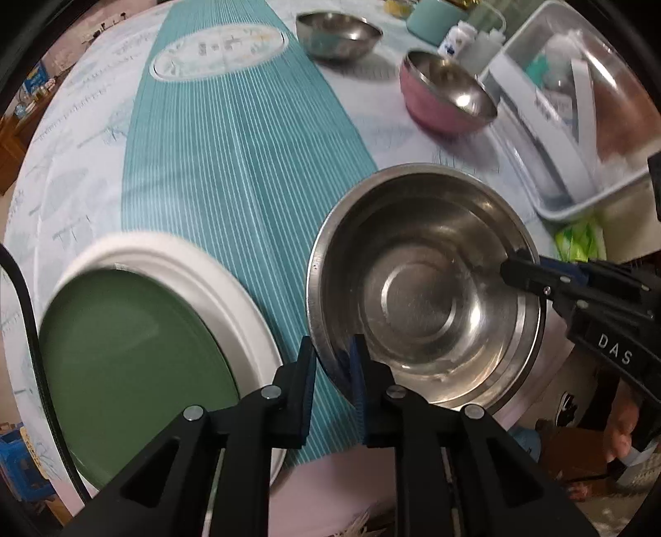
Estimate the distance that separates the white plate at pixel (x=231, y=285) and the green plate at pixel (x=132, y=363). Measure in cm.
Straight line: 8.6 cm.
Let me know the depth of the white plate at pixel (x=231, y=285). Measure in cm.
14.9 cm, roughly.
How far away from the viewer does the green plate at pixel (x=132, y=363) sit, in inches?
4.7 in, roughly.
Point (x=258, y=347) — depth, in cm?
Estimated at 14.6 cm.
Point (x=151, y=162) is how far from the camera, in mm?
Point (x=151, y=162) sits about 170 mm away.
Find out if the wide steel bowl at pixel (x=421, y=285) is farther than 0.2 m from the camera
no
